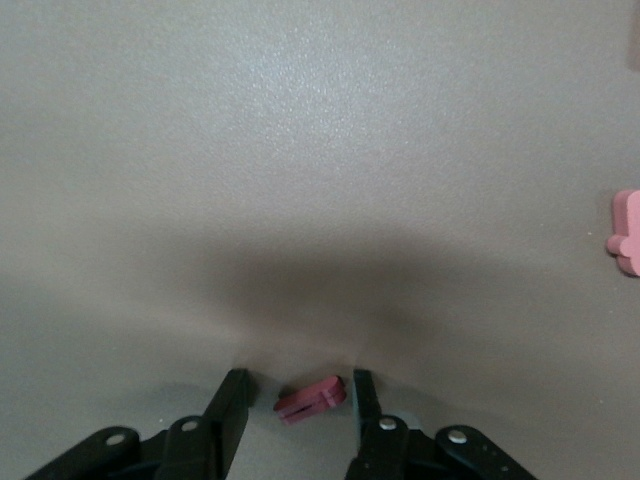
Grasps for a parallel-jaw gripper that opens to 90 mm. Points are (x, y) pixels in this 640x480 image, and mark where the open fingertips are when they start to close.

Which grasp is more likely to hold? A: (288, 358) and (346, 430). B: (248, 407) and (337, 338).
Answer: A

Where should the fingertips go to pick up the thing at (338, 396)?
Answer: [[293, 363], [328, 429]]

